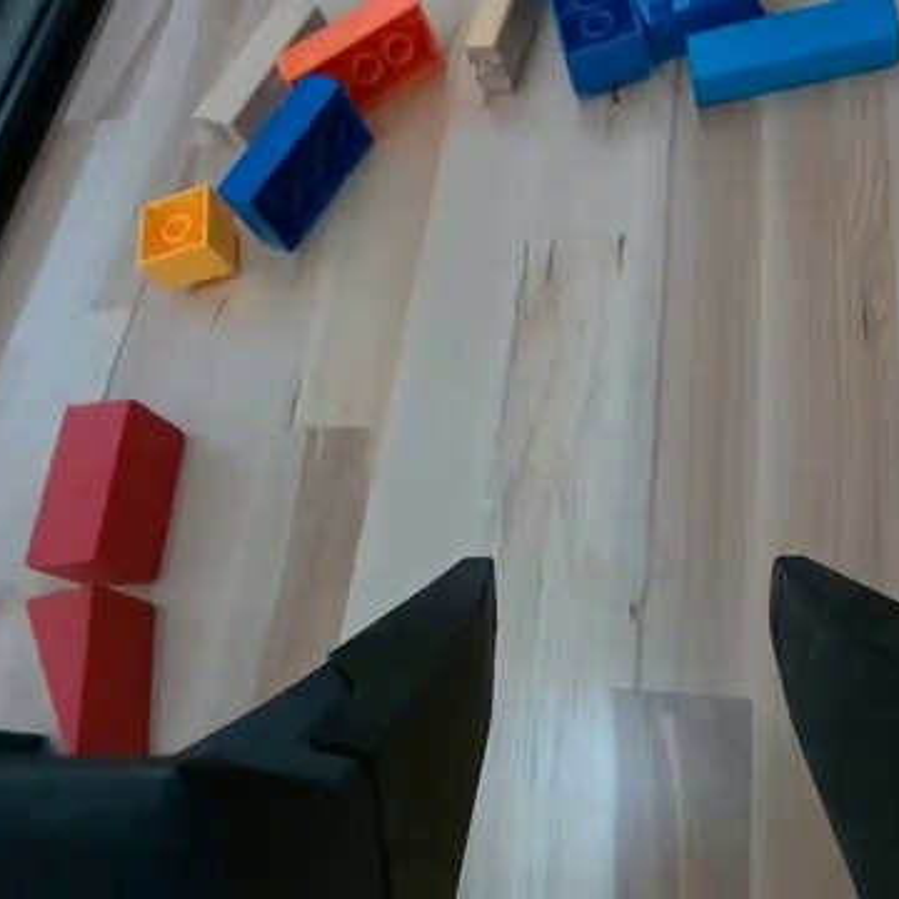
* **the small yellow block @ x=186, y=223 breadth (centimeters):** 4.0
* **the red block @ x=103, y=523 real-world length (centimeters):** 6.3
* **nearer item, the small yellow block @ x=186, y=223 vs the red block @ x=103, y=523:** red block
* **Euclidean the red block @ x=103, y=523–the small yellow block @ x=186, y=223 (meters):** 0.133
